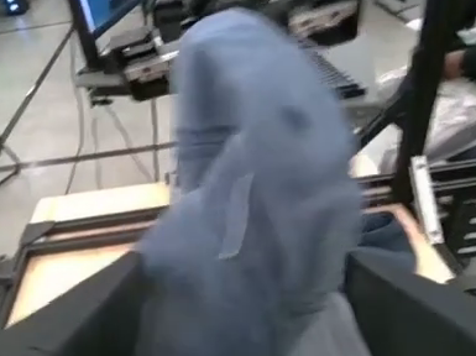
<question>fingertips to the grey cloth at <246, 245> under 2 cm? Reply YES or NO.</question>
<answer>YES</answer>
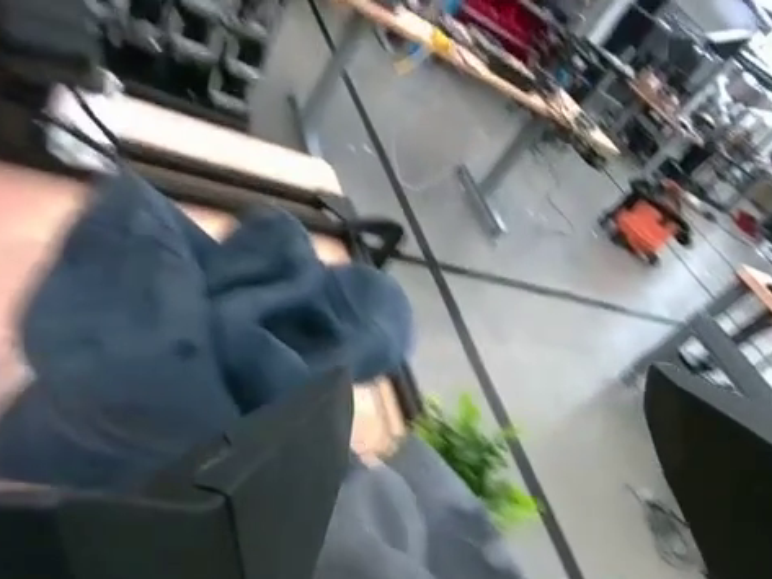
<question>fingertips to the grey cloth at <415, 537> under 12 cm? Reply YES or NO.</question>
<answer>NO</answer>
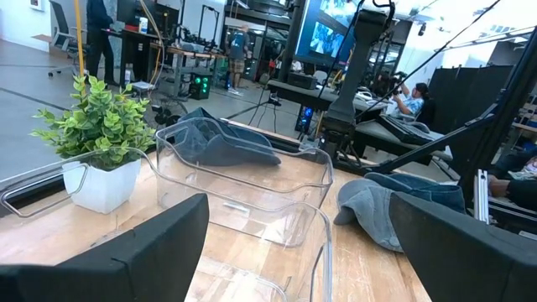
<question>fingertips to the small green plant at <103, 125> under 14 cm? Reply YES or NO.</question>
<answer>NO</answer>
